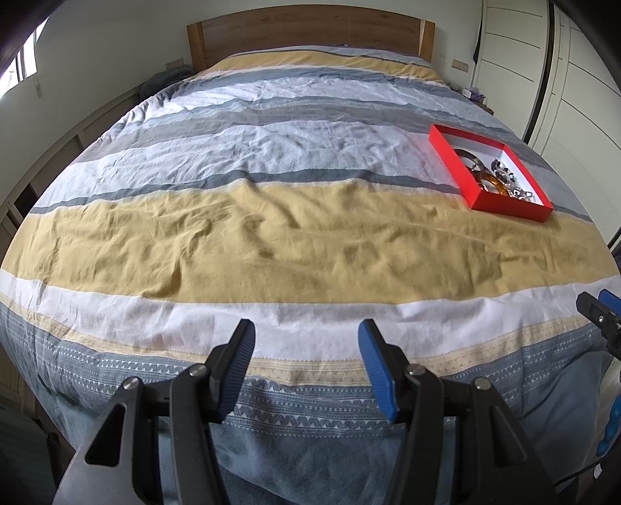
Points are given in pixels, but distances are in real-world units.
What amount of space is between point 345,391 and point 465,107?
1108mm

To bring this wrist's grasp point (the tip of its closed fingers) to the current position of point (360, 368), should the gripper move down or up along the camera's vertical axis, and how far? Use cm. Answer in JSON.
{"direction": "down", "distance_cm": 4.0}

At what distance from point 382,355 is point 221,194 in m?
0.272

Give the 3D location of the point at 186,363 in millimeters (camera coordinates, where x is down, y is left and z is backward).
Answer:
(76, 91, -150)

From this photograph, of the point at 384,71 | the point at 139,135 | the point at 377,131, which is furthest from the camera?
the point at 384,71

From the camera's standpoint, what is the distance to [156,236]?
0.244 metres

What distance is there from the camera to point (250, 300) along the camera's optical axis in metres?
0.192

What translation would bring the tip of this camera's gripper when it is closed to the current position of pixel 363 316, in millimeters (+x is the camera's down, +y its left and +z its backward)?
(9, -45, -54)

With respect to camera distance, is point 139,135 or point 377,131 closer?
point 377,131

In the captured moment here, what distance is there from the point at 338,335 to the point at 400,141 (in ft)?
1.205

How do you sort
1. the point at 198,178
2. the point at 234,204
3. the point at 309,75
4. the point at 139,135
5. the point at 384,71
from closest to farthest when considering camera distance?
the point at 234,204, the point at 198,178, the point at 139,135, the point at 309,75, the point at 384,71

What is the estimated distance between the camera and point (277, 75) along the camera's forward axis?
818mm

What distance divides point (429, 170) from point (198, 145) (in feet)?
1.345

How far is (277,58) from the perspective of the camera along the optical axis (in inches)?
39.43

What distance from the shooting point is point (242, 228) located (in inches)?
9.52

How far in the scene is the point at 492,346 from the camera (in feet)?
0.505

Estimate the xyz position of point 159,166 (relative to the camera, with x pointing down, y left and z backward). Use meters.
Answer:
(-0.171, 0.265, -0.342)

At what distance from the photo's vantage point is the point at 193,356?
0.169m

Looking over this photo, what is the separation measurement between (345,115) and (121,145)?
58.3 centimetres

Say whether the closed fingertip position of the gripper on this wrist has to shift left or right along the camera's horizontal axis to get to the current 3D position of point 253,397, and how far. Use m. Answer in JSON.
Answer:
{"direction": "left", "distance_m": 0.035}

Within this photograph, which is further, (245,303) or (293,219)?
(293,219)

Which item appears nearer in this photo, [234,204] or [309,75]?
[234,204]

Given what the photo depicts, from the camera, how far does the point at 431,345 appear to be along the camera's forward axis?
16.9cm

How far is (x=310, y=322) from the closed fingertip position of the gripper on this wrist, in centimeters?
5.3

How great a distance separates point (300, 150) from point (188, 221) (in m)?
0.199

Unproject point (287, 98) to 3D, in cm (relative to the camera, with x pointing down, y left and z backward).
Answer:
(-45.8, 5.7, -55.3)

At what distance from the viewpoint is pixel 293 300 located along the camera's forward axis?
0.191 m
